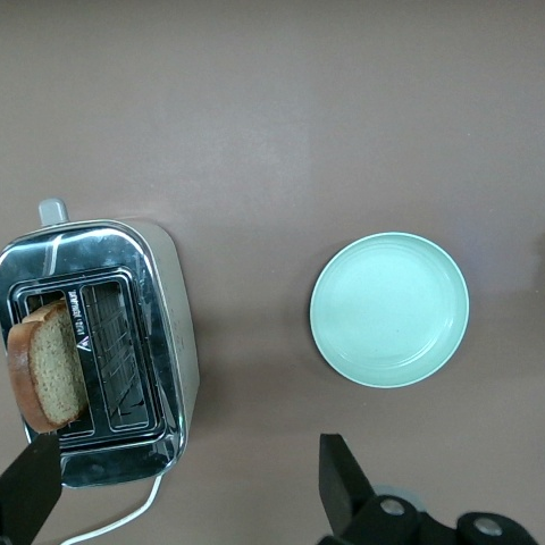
Does the end effector have to travel left to line up with the toaster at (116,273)? Reply YES or NO. Answer: YES
Going 100 millimetres along the direction the fingers point: short of the toaster still? Reply YES or NO. Answer: YES
Measure how far the toaster sits above or below the gripper's centerline in the wrist view. In mm, please. No need to be exact. Digits only. Use signs: + is up. Answer: 46
